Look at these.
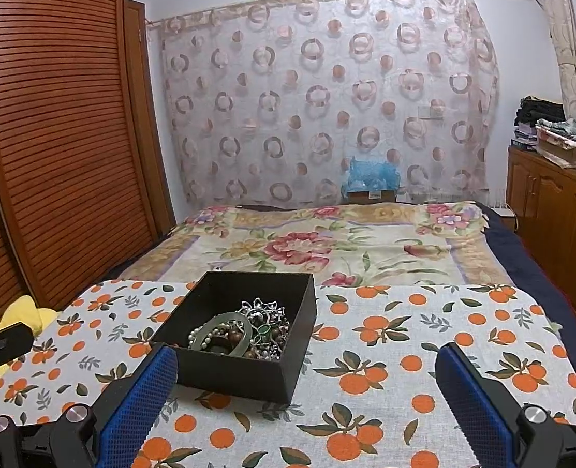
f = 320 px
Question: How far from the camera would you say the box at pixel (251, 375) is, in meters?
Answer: The box at pixel (251, 375) sits about 0.24 m away.

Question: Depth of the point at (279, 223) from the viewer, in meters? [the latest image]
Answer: It's about 1.44 m away.

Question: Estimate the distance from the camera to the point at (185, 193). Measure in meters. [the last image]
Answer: Looks like 2.41 m.

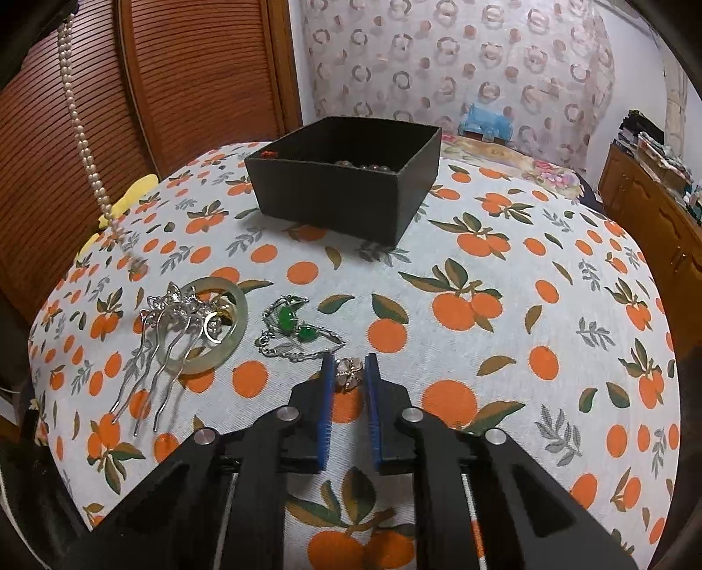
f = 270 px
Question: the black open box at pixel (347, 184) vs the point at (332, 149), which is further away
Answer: It's the point at (332, 149).

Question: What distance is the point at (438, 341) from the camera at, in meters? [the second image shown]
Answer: Estimated at 0.14 m.

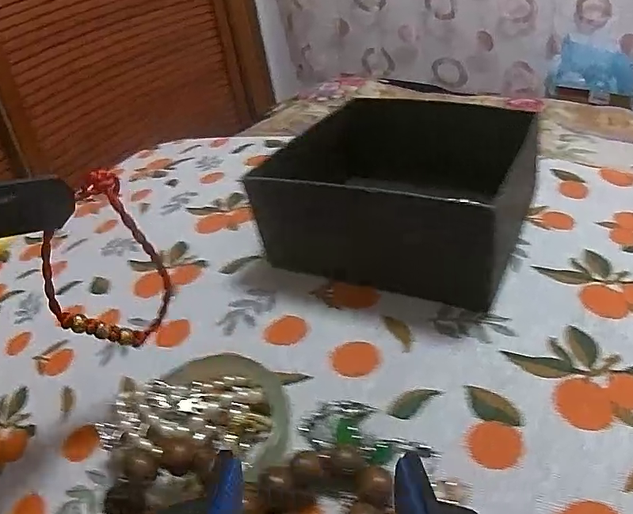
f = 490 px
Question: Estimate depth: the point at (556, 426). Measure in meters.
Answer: Its depth is about 0.16 m.

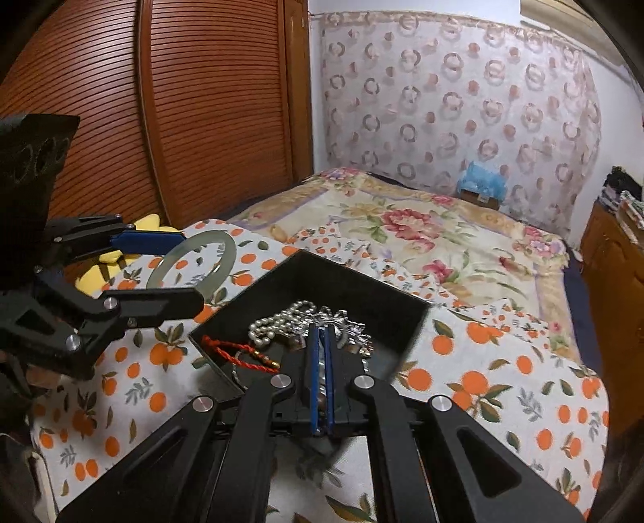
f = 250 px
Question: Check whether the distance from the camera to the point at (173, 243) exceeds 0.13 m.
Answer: yes

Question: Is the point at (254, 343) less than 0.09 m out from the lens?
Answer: no

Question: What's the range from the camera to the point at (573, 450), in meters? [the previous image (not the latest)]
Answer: It's about 0.15 m away.

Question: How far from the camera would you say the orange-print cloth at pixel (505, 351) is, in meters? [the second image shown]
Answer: Approximately 0.13 m.

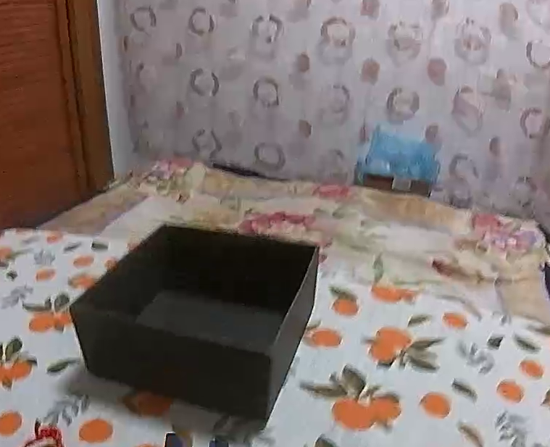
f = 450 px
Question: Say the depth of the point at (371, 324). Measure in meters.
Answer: 0.34 m from the camera.

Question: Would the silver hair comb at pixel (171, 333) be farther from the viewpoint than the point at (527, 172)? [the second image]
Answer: no

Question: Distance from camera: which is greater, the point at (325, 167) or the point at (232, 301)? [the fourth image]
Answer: The point at (325, 167) is more distant.

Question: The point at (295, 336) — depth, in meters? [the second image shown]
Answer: It's roughly 0.15 m from the lens.

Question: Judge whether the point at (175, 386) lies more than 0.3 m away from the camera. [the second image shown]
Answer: no

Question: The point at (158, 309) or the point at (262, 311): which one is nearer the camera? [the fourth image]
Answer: It's the point at (158, 309).

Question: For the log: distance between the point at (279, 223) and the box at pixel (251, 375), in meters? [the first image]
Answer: That's roughly 1.21 m.

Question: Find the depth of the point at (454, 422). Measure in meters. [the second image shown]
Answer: Depth: 0.11 m.

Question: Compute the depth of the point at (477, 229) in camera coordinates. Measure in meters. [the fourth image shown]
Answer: 0.92 m.

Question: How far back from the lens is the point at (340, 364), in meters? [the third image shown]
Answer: It's roughly 0.21 m from the lens.

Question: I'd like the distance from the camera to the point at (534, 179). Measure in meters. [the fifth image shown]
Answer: The point at (534, 179) sits about 1.86 m away.

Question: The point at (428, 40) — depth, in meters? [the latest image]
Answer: Around 1.85 m.

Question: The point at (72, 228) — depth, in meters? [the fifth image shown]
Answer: Around 1.04 m.

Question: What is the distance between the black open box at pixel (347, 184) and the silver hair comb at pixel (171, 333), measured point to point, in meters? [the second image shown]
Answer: I'd say 0.15 m.

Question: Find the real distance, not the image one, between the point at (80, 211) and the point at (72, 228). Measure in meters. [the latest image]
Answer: Approximately 0.13 m.

